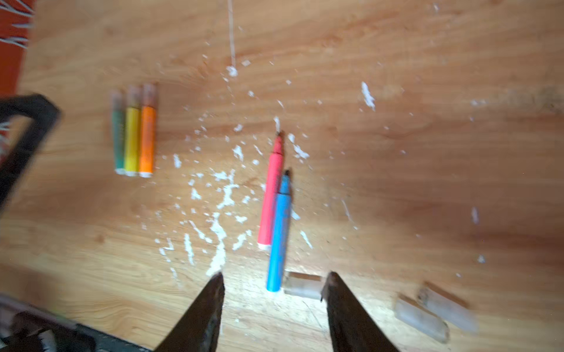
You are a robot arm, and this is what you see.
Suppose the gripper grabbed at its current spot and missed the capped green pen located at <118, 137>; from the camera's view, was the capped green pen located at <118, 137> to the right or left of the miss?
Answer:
left
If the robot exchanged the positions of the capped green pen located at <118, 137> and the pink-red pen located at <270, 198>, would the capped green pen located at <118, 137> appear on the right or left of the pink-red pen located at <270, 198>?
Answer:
right
